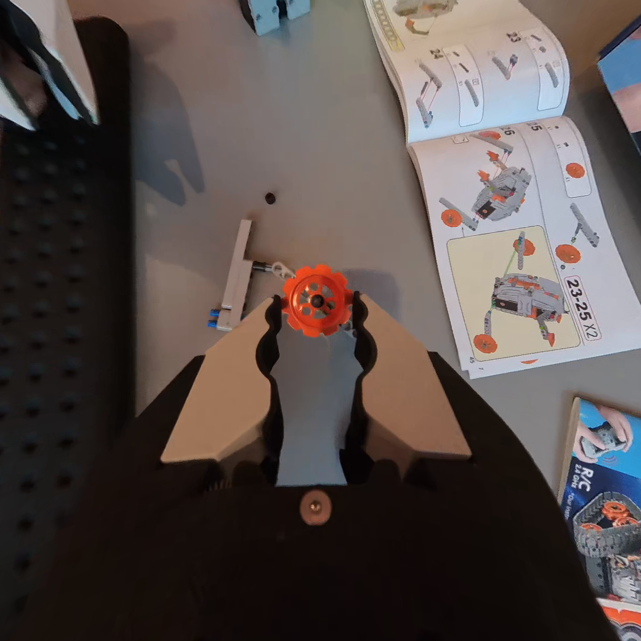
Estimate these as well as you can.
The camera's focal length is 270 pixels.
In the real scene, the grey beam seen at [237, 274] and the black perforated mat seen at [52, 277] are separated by 0.127 metres, point to point.
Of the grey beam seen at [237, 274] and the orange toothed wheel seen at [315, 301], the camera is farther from the grey beam.
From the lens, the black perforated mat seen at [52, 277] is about 0.188 metres away.
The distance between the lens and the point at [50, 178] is 0.204 metres.
